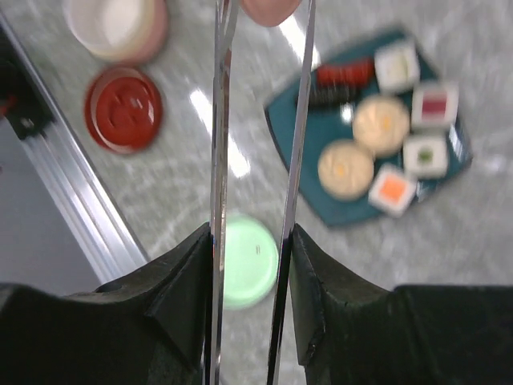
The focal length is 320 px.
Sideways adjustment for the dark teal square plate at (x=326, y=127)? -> 7.7 centimetres to the right
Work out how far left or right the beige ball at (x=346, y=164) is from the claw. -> 9.2 centimetres to the right
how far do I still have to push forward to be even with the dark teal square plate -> Approx. 20.6 centimetres
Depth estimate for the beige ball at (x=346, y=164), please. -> Approx. 33.0 centimetres
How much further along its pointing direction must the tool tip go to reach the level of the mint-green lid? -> Approx. 12.0 centimetres
